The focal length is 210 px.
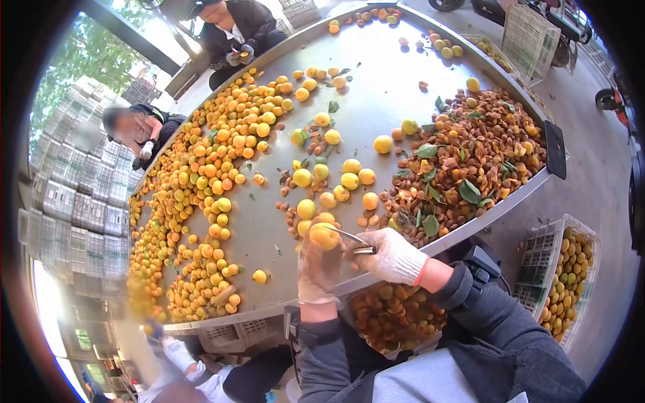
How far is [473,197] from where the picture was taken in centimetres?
34.9

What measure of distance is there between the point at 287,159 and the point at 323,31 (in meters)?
0.72

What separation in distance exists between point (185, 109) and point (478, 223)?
9.548 feet

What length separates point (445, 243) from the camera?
0.35 m

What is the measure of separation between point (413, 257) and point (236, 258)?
1.737 ft

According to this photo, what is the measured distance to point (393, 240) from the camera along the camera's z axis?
294 millimetres

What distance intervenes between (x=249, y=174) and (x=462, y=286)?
25.85 inches

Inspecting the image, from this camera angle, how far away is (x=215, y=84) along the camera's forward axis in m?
0.90

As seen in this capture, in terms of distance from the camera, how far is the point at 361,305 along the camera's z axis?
58.9 centimetres

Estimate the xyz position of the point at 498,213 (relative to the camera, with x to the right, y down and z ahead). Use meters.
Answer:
(0.364, 0.021, 0.343)

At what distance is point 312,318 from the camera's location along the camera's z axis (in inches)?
12.75

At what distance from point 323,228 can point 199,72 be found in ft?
12.15

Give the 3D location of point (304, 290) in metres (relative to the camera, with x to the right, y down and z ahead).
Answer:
(-0.044, 0.143, 0.317)

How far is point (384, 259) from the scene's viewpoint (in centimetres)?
27.9

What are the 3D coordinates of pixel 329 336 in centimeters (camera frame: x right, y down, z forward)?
(-0.5, 23.9, 31.7)

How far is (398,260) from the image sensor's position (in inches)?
10.74

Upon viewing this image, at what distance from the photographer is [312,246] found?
0.31m
